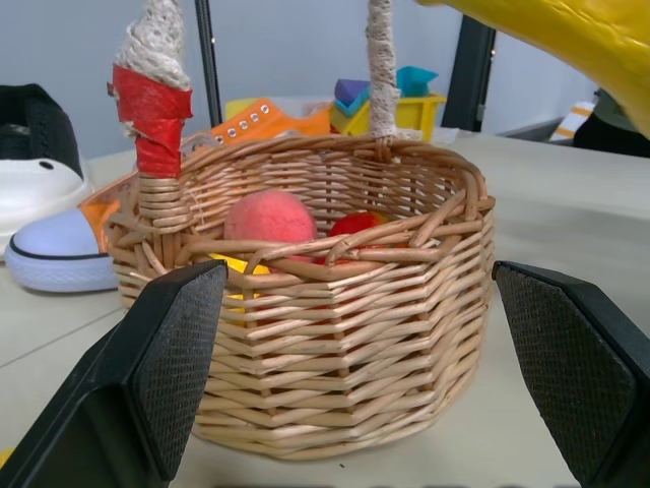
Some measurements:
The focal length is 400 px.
The range from the camera to the peach at 269,218 is 0.255 m.
The distance between the lens and the spot at pixel 564,391 is 0.074 m.
The depth of the spot at pixel 87,281 is 0.272 m.
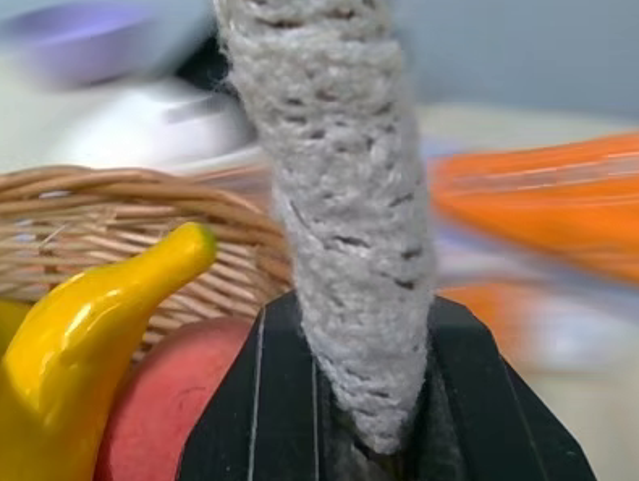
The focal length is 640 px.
The range from the camera to the spot at pixel 194,439 is 0.059 m.
The distance between the lens and the curved yellow banana at 46,446 is 0.140 m.
The depth of the spot at pixel 201,426 is 0.060 m.
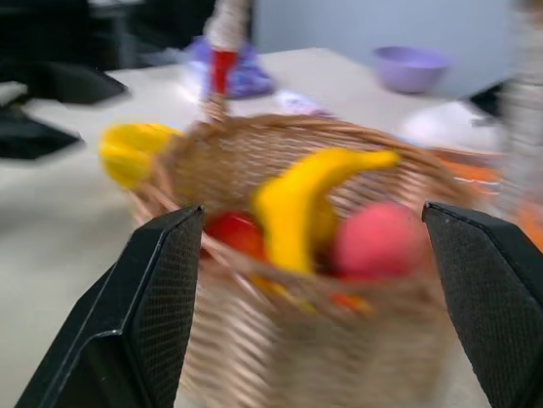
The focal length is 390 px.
The range from the camera to the basket at 294,358 is 0.169 m.
The distance between the lens and the banana at 298,196 is 0.241 m.
The depth of the spot at pixel 333,130 is 0.294 m.
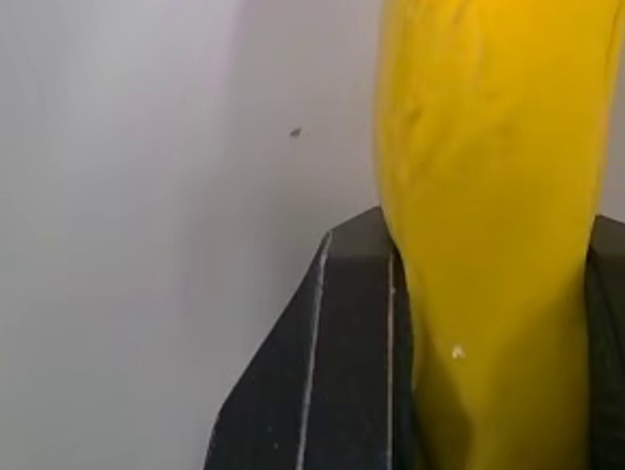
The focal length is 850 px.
The range from the camera to the spot at pixel 436,20 is 0.070 m.
The distance between the lens and the spot at pixel 373,212 is 0.078 m.
The depth of the curved yellow plastic banana at 518,87 is 0.068 m.
